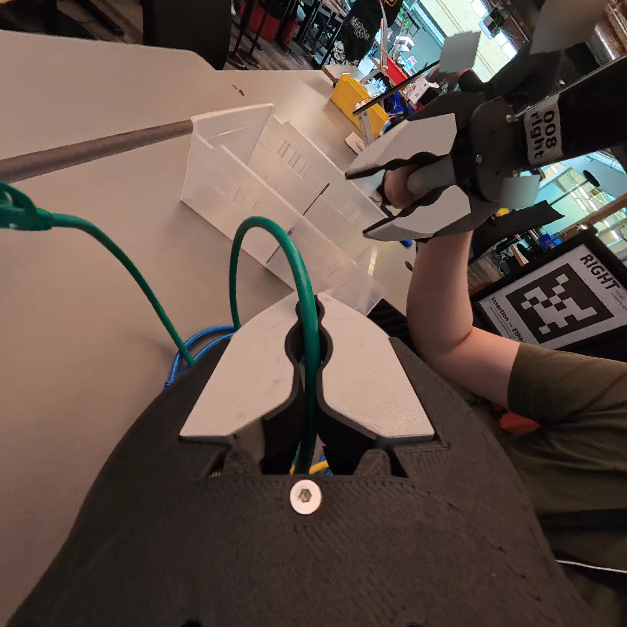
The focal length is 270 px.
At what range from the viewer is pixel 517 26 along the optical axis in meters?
4.202

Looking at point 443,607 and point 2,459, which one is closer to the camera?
point 443,607

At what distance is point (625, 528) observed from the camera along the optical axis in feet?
0.886

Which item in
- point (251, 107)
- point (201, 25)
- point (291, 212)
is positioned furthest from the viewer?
point (201, 25)

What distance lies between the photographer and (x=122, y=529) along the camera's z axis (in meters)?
0.046

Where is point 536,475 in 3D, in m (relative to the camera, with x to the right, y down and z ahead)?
(0.289, 0.210, 0.345)

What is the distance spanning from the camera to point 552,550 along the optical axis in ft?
0.971

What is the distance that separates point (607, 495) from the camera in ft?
0.959

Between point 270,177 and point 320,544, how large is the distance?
52.1cm

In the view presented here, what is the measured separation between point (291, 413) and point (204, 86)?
0.694 m

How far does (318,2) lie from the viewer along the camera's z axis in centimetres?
384.3

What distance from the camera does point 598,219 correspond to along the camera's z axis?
16.125ft

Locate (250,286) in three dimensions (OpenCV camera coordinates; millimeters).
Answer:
(-80, -34, 337)

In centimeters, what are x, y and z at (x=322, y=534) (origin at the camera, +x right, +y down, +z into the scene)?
(0.1, 3.8, 4.5)

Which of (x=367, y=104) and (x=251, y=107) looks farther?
(x=367, y=104)

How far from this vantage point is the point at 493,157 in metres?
0.206

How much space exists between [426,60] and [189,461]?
6.599 metres

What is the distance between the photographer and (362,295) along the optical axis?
0.344m

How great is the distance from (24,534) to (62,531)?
16 mm

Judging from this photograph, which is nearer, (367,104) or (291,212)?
(291,212)

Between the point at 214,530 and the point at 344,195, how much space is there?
0.491 meters

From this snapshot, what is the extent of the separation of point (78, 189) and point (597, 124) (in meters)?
0.422

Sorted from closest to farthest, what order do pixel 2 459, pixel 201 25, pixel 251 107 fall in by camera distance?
pixel 2 459 → pixel 251 107 → pixel 201 25
